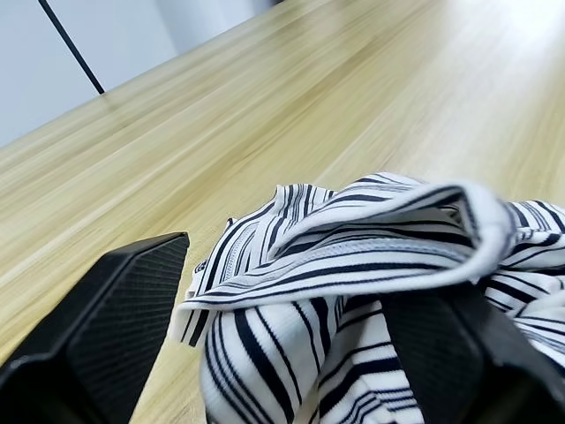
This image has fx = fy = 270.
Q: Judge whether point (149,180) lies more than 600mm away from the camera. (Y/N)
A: N
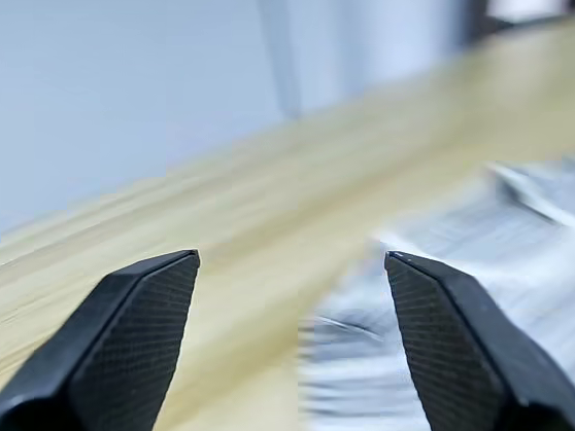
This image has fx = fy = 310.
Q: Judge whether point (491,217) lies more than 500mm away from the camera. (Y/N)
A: N
